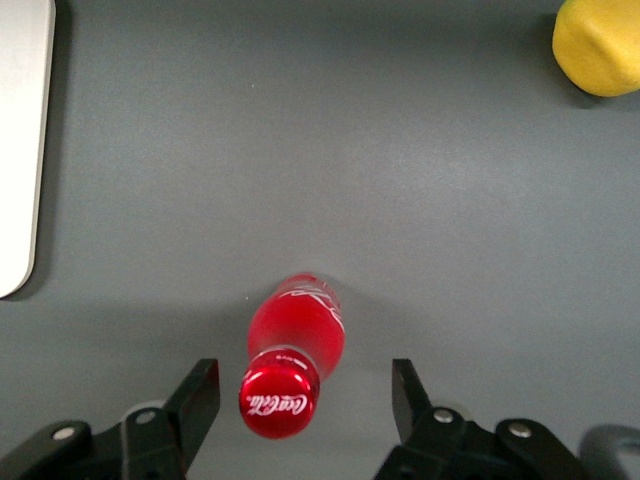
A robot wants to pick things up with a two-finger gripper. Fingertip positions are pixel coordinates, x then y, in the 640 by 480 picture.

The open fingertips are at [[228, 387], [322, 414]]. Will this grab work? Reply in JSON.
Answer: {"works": true}

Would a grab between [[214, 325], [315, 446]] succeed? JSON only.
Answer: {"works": true}

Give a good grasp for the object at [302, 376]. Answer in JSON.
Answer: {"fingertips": [[232, 335], [356, 369]]}

